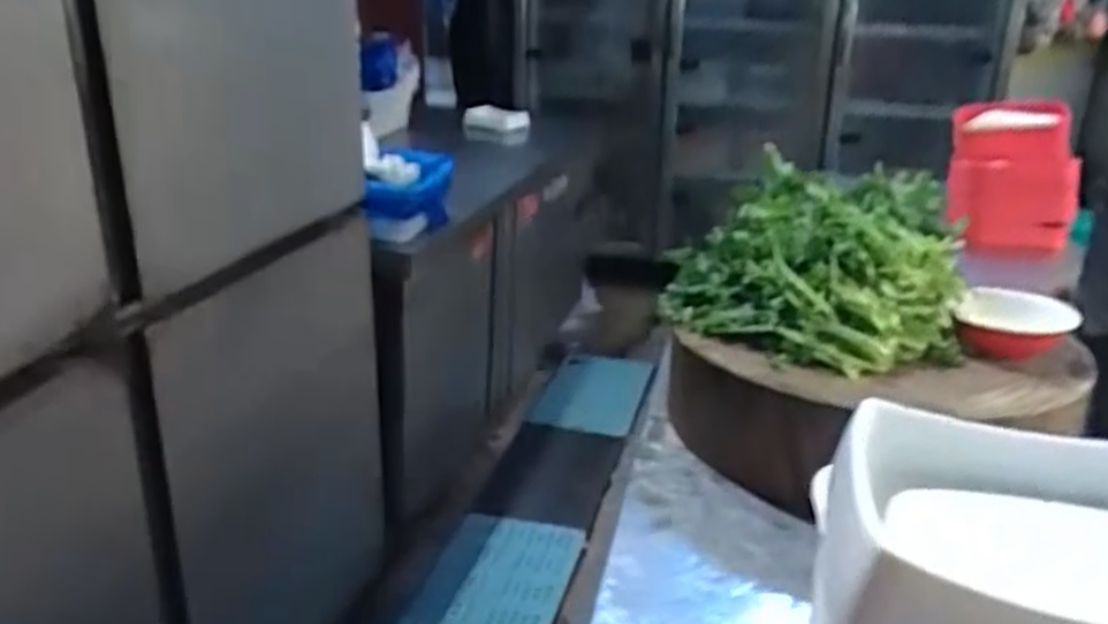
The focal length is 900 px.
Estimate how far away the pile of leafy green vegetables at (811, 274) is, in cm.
93.7
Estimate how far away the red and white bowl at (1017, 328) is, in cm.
87.8
